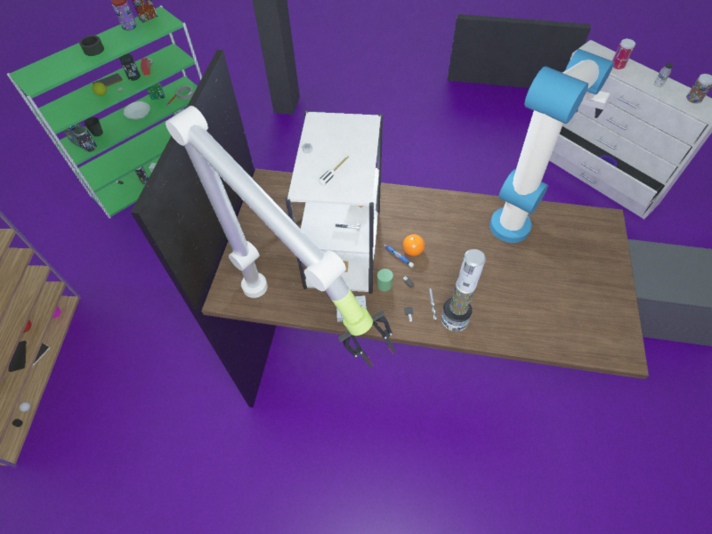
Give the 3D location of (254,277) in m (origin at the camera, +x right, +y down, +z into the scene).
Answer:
(-0.309, 0.031, 1.551)

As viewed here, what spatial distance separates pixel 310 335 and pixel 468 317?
4.058ft

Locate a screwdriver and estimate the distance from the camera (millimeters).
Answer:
(329, 173), 1287 millimeters

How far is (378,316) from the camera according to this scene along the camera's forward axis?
3.838 ft

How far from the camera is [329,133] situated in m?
1.398

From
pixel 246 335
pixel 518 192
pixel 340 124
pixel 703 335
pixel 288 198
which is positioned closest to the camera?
pixel 288 198

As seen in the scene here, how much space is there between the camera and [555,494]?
2.141m

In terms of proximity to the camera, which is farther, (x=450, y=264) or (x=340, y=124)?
(x=450, y=264)

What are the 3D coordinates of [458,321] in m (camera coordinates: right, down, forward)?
(0.300, 0.160, 1.479)

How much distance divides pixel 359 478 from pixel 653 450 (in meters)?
1.303

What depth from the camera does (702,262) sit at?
2.350 metres

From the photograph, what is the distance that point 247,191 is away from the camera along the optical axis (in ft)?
3.533

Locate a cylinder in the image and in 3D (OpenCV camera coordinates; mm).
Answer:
(384, 279), at (90, 40, 1573)

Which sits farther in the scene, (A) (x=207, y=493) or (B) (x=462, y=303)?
(A) (x=207, y=493)

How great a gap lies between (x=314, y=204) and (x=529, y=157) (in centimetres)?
63.3

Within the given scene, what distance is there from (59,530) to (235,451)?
76.0cm

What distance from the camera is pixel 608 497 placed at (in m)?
2.132

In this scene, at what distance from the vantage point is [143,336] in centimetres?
258.2

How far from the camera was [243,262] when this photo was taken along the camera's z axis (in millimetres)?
1452

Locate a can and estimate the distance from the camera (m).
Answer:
(460, 301), 1.418 m
